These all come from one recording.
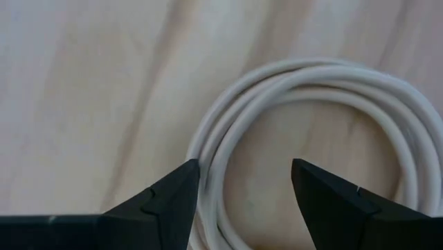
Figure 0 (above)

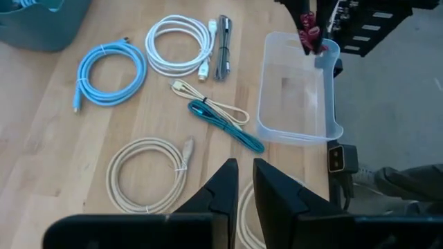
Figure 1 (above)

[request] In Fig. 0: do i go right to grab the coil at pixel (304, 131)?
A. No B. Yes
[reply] B. Yes
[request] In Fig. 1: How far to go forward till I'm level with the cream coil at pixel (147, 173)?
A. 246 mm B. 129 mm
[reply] A. 246 mm
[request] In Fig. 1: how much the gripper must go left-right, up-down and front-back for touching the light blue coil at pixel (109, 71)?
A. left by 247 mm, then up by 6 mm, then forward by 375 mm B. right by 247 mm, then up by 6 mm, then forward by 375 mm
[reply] A. left by 247 mm, then up by 6 mm, then forward by 375 mm
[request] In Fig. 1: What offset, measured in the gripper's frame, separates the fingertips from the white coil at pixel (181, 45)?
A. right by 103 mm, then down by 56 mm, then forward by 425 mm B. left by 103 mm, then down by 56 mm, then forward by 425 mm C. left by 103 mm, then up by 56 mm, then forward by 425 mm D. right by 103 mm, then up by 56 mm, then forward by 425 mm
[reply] C. left by 103 mm, then up by 56 mm, then forward by 425 mm
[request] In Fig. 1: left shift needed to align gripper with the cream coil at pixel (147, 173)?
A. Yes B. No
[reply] A. Yes
